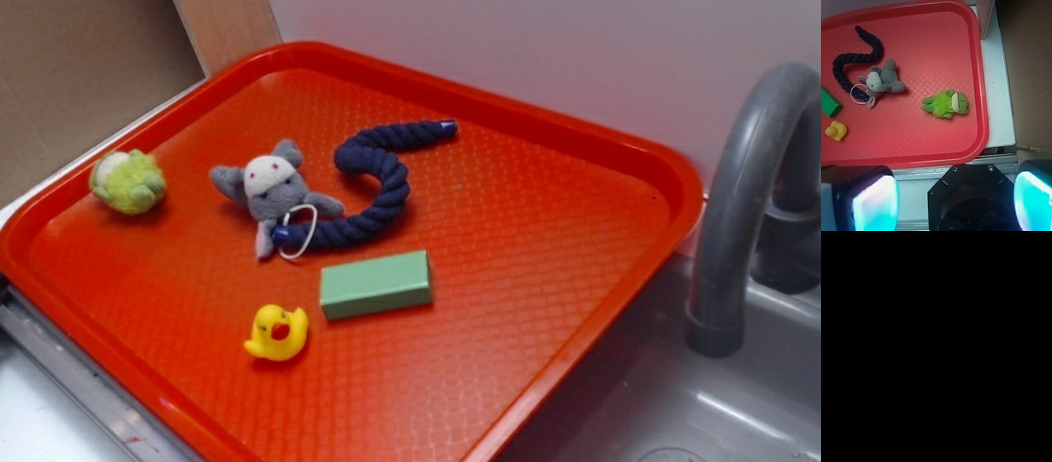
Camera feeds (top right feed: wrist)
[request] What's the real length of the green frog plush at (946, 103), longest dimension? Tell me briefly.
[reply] Somewhere around 7.6 centimeters.
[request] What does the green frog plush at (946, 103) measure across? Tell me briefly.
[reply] Approximately 4.5 centimeters.
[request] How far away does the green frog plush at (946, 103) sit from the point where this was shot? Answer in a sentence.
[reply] That's 25.8 centimeters.
